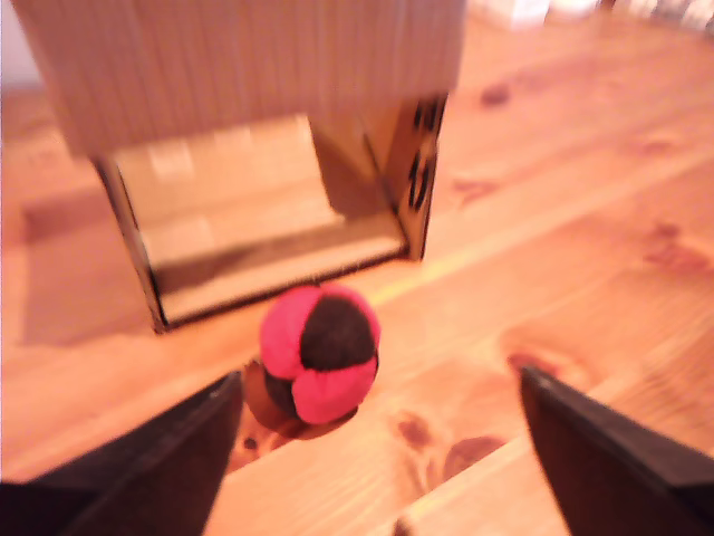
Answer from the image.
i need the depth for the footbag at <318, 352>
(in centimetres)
18.7
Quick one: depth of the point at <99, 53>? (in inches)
6.3
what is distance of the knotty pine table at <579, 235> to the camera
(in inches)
12.3
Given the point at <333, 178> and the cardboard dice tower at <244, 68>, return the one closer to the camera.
cardboard dice tower at <244, 68>
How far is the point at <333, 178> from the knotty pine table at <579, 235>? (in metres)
0.156
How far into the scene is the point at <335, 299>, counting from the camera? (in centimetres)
19.9
